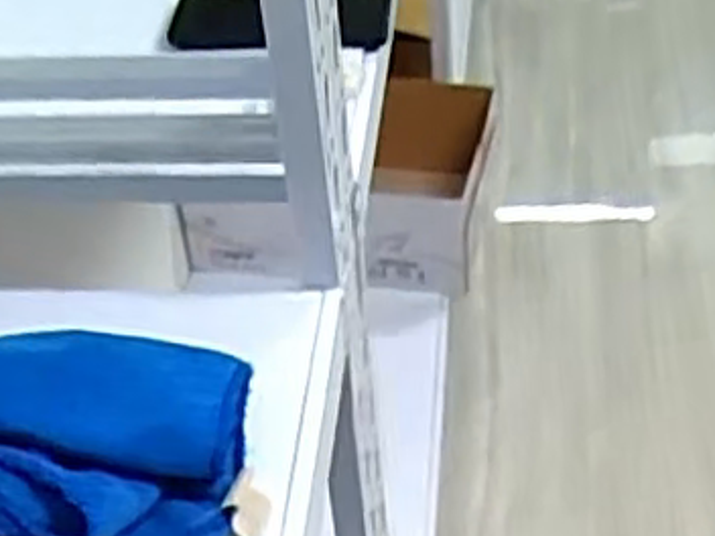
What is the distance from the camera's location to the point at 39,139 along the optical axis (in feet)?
2.34

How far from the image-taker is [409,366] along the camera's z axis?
1.78 metres

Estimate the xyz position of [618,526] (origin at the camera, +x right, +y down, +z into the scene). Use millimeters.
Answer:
(366, 362, 1798)

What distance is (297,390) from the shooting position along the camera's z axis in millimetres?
757

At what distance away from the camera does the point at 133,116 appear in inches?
27.92

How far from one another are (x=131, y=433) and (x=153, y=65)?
23.0 cm

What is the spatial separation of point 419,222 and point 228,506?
48.72 inches

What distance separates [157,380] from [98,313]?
145mm

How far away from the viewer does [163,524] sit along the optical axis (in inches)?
23.51

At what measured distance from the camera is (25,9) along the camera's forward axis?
1.24 meters

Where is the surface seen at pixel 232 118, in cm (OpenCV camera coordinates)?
(-7.0, -8.4, 70.3)

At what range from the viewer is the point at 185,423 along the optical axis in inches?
23.57

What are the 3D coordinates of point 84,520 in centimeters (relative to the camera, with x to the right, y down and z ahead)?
(-12.1, 11.2, 56.6)

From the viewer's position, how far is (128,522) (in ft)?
1.90

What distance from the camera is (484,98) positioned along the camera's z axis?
77.70 inches
